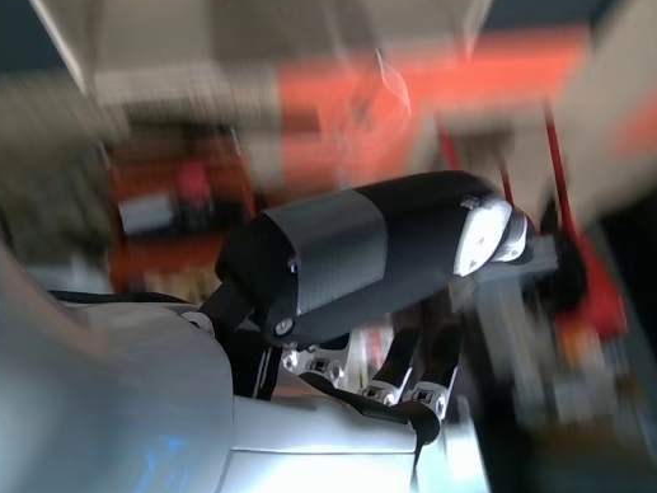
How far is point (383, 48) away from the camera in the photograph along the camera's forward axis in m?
0.311

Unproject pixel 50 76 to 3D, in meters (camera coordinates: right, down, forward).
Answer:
(-0.215, -0.132, 0.393)

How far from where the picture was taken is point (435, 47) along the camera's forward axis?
31.3 centimetres

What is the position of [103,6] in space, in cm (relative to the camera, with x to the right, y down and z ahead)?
(-13.7, -14.6, 30.7)

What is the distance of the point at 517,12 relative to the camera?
0.406 metres

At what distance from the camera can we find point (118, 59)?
293 millimetres

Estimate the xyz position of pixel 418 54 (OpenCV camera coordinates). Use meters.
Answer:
(0.058, -0.124, 0.315)

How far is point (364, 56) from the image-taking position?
310 mm

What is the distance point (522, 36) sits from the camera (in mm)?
436

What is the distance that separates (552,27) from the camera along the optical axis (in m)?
0.429

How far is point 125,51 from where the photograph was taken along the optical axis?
296 millimetres

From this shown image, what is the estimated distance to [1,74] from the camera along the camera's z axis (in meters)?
0.384
